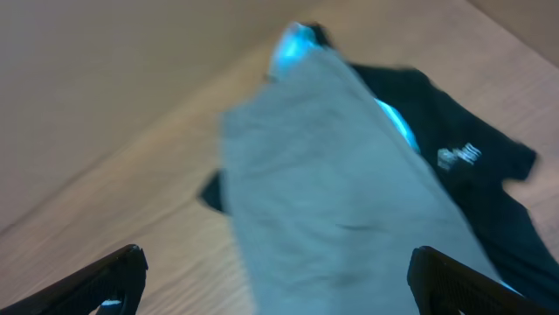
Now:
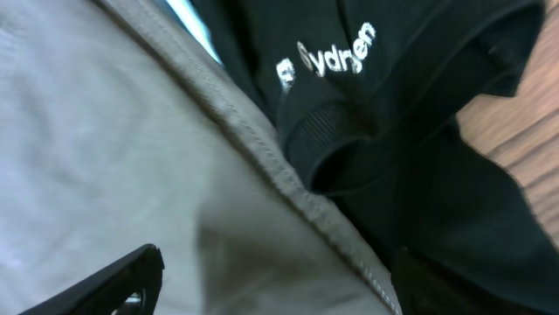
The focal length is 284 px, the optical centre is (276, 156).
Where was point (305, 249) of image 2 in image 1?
[443, 220]
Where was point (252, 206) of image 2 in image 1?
[423, 199]
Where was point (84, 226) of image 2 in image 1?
[343, 193]
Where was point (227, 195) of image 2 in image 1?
[412, 193]
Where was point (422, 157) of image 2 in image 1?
[493, 196]
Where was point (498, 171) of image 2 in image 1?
[523, 207]
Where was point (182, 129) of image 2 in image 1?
[397, 165]
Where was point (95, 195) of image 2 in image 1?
[352, 182]
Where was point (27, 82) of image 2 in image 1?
[334, 134]
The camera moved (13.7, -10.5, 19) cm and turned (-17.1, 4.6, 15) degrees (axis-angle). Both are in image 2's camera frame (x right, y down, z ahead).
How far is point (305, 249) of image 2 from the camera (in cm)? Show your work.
In image 1: (443, 220)
Lens distortion: small
Without the rotation = (443, 220) rotated by (17.1, -4.6, -15) degrees = (413, 94)
Parallax in y = 94 − 249 = -155 px
Pixels from centre = 94 − 156 = -62 px
Depth = (focal length × move down − pixels from centre × move ahead) / parallax = (284 × (-10.5) − (-62) × 19) / (-155) = (-2982 − (-1178)) / (-155) = -1804 / (-155) = 11.6 cm
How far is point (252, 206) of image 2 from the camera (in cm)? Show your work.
In image 1: (423, 199)
Lens distortion: small
Without the rotation = (423, 199) rotated by (17.1, -4.6, -15) degrees = (393, 78)
Parallax in x = 393 − 252 = 141 px
Pixels from centre = 393 − 276 = 117 px
Depth = (focal length × move right − pixels from centre × move ahead) / parallax = (284 × 13.7 − 117 × 19) / 141 = (3890.8 − 2223) / 141 = 1667.8 / 141 = 11.8 cm
